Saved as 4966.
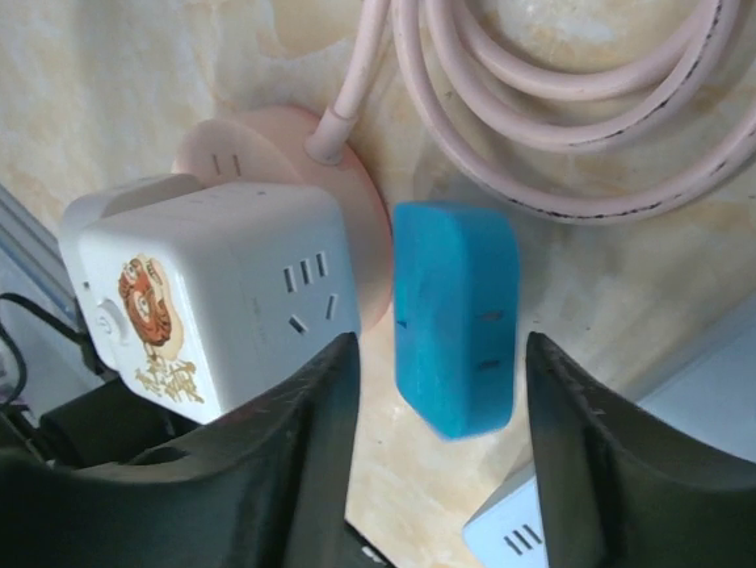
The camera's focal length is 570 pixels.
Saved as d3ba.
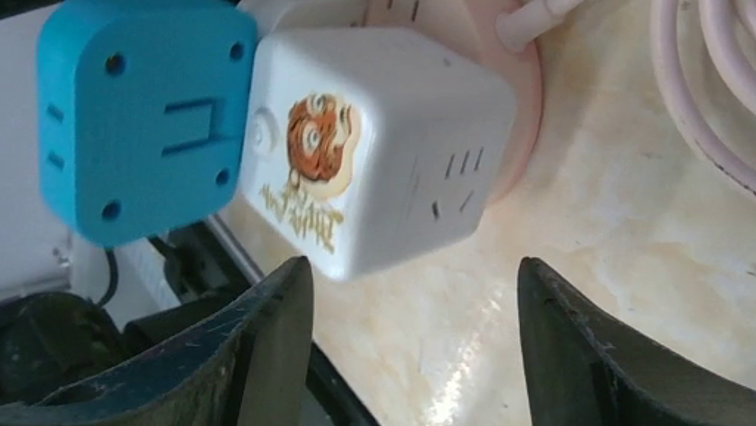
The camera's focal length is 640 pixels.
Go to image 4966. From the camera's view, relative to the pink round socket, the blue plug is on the right.
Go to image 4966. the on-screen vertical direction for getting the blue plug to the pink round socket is up
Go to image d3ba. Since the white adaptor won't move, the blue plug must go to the right in the image to meet it.
